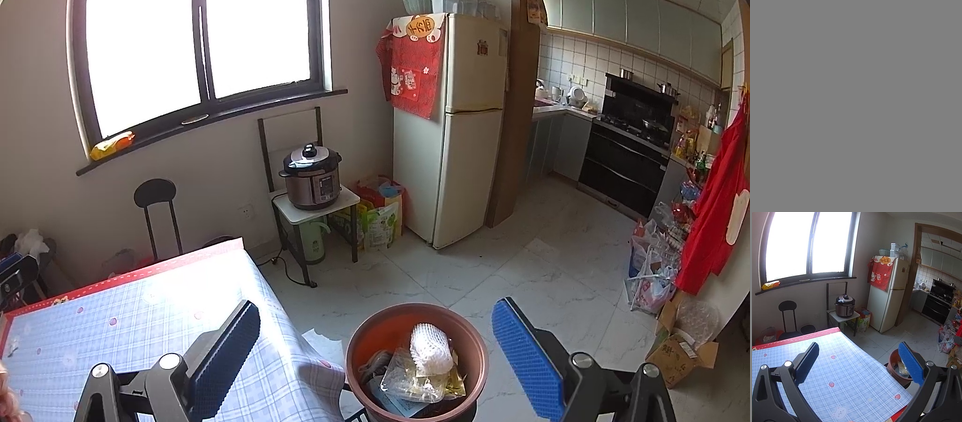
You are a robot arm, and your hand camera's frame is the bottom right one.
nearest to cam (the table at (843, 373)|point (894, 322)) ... The table at (843, 373).
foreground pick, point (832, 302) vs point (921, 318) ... Point (832, 302).
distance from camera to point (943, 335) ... 1.58 m.
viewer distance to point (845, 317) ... 1.37 m.
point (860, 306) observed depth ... 2.03 m.
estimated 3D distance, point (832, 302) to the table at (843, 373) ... 1.29 m.
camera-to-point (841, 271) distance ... 1.57 m.
